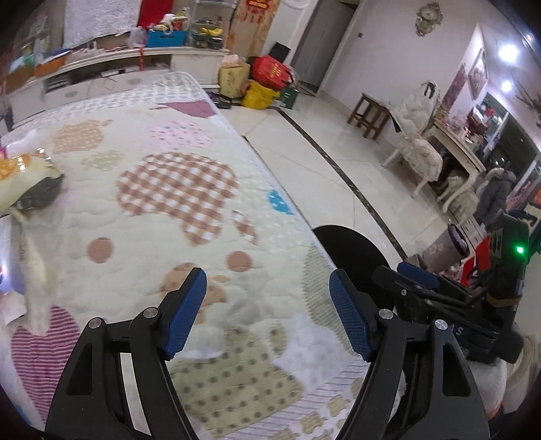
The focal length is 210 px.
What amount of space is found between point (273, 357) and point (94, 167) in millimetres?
275

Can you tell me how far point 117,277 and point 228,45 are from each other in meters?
2.097

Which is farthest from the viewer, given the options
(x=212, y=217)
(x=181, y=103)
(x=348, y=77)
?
(x=348, y=77)

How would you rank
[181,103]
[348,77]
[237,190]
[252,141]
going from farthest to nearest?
[348,77] > [252,141] > [181,103] > [237,190]

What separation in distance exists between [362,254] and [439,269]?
1158 millimetres

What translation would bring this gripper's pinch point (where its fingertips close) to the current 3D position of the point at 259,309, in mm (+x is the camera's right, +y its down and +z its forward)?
(-6, 34, 23)

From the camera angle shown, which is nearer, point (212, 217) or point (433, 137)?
point (212, 217)

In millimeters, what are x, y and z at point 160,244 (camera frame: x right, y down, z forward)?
(-91, 20, 160)

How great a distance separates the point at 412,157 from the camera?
1.513 meters

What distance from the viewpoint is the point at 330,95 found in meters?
2.760

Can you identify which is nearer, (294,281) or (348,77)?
(294,281)

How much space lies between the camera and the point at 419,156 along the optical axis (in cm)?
143.4

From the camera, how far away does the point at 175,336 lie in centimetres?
6.7

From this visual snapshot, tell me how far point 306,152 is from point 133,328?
1498 millimetres

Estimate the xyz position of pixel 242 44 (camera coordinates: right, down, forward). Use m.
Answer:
(-0.243, -1.674, 1.436)

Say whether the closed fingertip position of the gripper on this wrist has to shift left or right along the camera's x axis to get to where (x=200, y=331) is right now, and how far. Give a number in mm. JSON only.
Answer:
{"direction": "left", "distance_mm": 48}

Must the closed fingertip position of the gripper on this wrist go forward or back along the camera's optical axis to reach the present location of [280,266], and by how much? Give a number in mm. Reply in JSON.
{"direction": "forward", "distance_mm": 55}

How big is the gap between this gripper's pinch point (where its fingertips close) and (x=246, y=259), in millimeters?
52

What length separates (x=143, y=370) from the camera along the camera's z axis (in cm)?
4.3

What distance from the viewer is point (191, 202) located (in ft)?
0.650

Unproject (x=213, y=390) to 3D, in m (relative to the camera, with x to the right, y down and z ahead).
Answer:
(-0.037, 0.115, 0.103)

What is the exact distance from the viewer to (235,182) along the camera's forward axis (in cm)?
23.4

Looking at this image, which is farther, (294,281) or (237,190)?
(237,190)

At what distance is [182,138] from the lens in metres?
0.259

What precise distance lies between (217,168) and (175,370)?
21.0 centimetres

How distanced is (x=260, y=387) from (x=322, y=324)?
7.5 centimetres

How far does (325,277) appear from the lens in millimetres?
192
